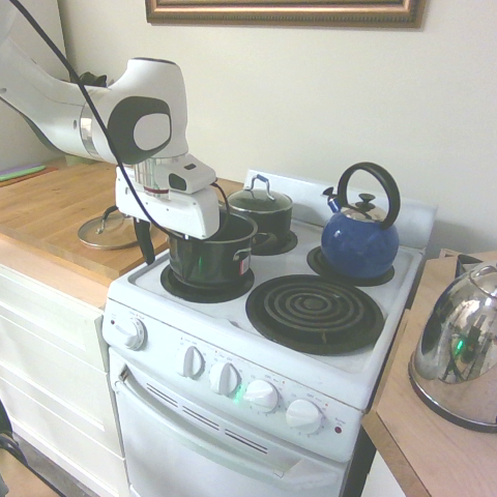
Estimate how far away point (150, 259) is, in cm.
75.6
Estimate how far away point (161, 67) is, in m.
0.546
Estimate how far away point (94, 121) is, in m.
0.498
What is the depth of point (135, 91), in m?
0.516
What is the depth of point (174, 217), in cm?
65.1
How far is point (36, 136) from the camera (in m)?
0.556
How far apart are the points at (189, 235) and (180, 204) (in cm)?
5.4
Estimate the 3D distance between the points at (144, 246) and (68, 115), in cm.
27.9
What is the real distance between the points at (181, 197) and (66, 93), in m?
0.204
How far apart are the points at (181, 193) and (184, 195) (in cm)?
0.8
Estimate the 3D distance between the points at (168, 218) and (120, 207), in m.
0.112
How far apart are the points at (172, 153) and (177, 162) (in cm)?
1.5
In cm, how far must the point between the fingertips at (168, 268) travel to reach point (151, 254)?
4.3
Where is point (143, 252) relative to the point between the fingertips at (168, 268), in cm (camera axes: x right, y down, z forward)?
-4.6, -3.0, 0.3
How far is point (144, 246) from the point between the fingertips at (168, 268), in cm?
5.8
